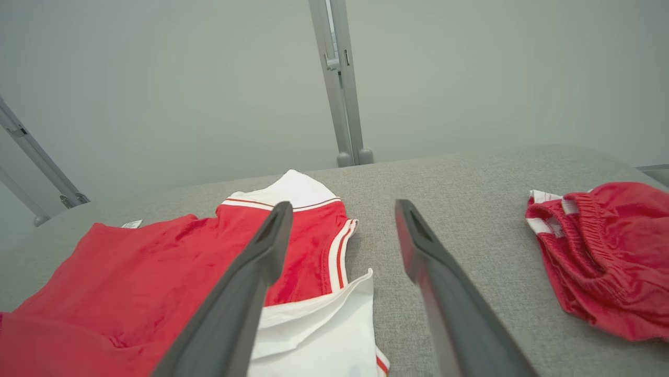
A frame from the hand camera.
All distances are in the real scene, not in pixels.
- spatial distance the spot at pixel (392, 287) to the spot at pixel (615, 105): 69.9 cm
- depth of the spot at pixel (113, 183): 78.6 cm
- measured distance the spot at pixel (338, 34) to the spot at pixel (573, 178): 44.7 cm
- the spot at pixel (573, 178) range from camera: 31.9 cm
